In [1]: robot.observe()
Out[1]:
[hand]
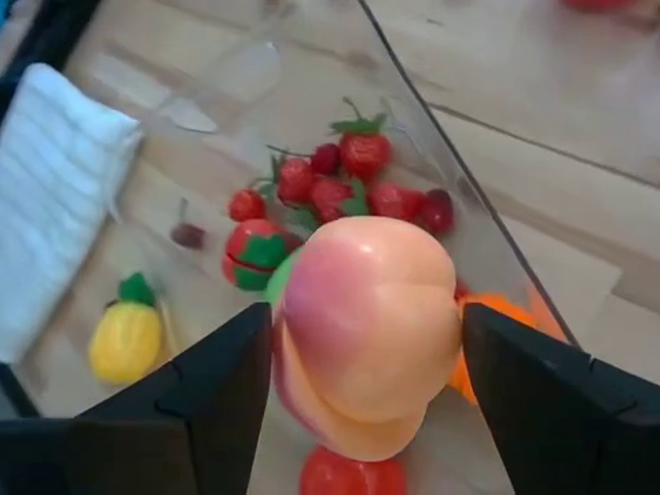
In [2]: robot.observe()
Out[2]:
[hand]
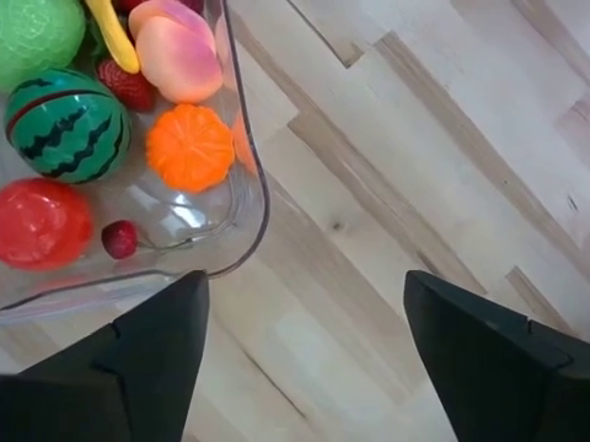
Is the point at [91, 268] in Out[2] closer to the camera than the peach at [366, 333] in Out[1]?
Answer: Nope.
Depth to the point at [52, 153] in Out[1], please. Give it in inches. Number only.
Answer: 16.1
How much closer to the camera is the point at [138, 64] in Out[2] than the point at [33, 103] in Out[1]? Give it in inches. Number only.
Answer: 8.5
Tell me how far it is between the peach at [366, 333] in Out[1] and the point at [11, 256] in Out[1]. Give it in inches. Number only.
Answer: 17.9
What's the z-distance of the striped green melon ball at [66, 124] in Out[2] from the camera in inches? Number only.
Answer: 7.6
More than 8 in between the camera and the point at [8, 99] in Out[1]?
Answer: Yep.
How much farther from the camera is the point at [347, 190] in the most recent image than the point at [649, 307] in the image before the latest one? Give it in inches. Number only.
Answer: 2.6
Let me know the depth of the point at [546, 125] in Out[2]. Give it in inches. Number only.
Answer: 11.6
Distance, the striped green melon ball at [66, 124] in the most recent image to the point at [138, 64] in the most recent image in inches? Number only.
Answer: 2.1
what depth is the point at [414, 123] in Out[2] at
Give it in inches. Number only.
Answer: 11.1
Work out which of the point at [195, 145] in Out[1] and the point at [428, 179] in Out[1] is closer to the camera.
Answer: point at [428, 179] in Out[1]
